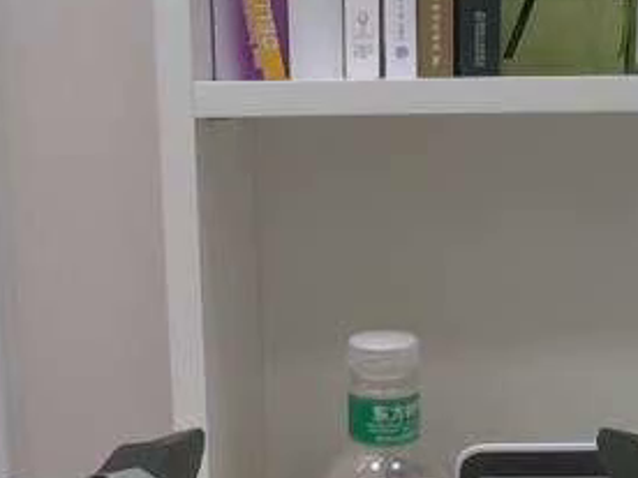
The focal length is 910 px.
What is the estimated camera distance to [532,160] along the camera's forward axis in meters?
0.693

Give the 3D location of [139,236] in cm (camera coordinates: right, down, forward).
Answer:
(-14.2, -0.2, 72.9)

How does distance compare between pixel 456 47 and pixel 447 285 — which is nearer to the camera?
pixel 456 47

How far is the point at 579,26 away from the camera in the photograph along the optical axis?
55.7cm

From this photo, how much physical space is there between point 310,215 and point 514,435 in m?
0.240

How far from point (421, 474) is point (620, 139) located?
326 millimetres

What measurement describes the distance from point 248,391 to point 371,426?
16.9cm

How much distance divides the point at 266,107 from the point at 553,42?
0.208 metres

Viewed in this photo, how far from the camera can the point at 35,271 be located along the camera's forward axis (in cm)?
74.0

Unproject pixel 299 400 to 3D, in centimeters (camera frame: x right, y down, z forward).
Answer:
(-1.5, 13.0, 73.1)

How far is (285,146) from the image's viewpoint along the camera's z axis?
0.703m

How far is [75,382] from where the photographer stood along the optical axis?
0.752 meters

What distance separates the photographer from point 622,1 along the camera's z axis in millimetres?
550

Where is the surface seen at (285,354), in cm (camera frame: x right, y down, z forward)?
(-2.6, 9.2, 72.7)

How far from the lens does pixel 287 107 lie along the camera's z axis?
1.504 ft

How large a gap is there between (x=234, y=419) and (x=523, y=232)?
271mm

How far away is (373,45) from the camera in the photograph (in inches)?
19.87

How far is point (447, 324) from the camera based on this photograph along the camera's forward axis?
2.347 ft

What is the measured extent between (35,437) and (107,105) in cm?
28.2
